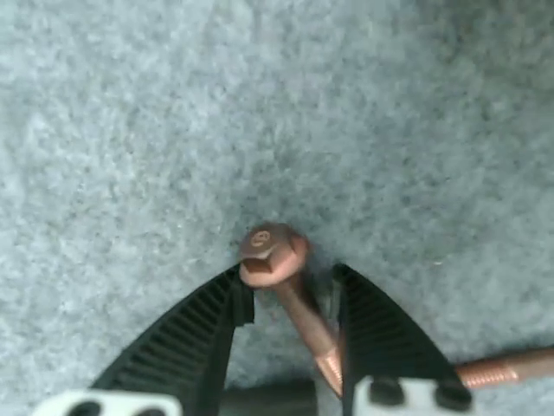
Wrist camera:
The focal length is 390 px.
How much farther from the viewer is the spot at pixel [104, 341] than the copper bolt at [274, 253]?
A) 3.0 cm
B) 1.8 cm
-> A
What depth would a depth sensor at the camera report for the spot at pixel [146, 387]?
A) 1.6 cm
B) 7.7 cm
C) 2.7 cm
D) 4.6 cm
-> B
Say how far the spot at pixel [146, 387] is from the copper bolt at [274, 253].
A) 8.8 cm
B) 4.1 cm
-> B
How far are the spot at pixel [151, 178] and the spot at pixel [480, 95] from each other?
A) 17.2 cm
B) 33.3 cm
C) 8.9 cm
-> C
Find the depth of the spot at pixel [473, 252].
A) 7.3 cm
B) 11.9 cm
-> B
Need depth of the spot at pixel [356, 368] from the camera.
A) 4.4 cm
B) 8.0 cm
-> B
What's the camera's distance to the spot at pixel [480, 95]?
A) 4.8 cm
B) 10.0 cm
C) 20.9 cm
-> B
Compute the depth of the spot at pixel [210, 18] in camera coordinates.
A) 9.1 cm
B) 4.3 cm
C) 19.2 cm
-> A
